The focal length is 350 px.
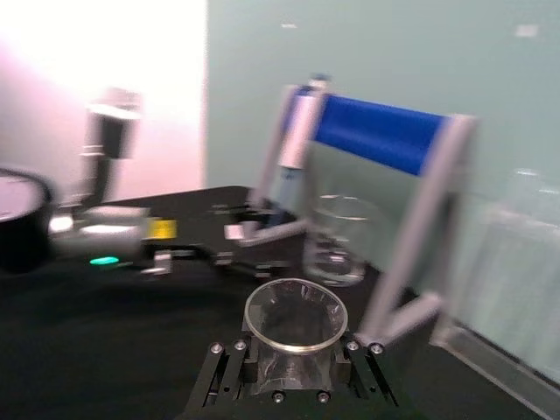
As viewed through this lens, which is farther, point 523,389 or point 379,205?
point 379,205

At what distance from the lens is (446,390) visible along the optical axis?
1.197ft

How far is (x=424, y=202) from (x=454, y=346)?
195mm

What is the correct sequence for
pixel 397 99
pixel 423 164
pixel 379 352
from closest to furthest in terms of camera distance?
1. pixel 379 352
2. pixel 423 164
3. pixel 397 99

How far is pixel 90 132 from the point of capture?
0.93 m

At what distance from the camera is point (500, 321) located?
0.43 m

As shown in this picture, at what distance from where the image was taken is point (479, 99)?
0.41 metres

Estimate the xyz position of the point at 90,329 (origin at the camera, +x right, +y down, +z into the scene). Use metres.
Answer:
(-0.217, 0.138, 0.395)

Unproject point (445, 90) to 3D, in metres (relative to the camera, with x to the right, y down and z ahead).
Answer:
(0.218, -0.155, 0.444)

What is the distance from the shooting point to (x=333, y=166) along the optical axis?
642 mm

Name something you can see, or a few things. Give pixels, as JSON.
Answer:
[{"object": "flared lip", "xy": [296, 313]}]

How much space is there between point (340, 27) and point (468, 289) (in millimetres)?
451

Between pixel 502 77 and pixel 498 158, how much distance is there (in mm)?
92

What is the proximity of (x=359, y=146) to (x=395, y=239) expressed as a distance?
18.8 cm

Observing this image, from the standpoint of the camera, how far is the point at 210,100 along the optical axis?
1.02 meters

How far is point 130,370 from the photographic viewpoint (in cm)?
35.0

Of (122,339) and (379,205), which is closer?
(122,339)

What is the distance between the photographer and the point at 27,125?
0.85 metres
